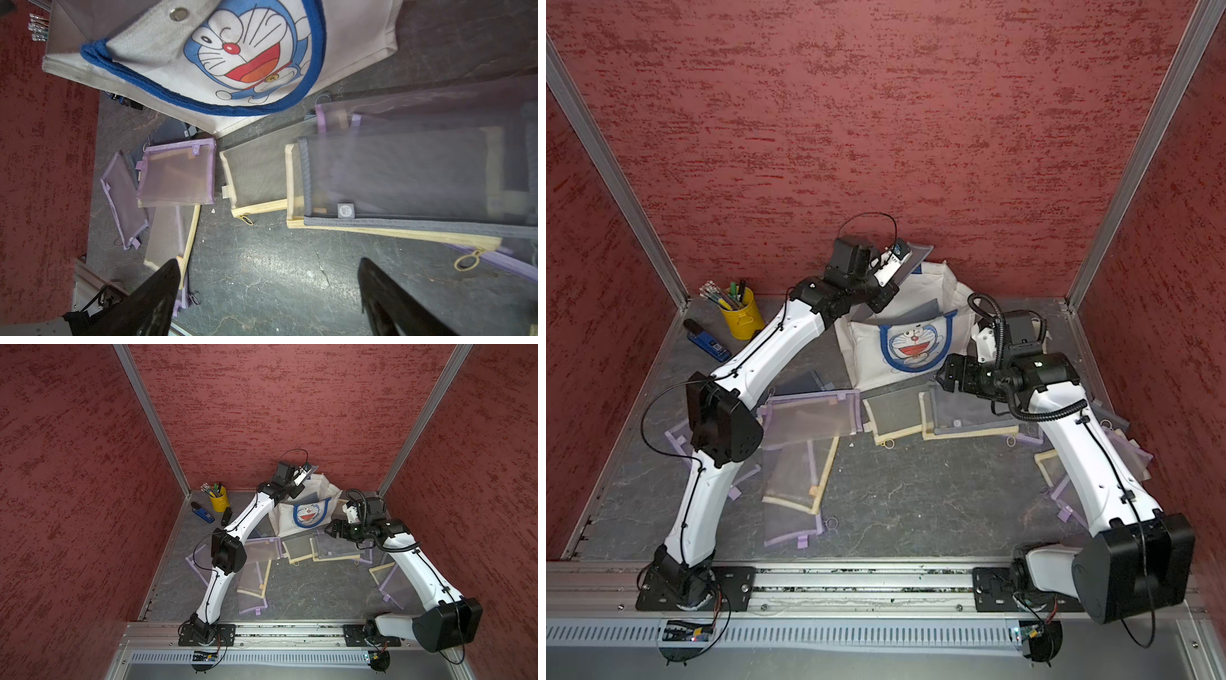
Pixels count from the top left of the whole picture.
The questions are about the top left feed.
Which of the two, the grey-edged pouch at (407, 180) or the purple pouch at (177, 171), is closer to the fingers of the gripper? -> The grey-edged pouch.
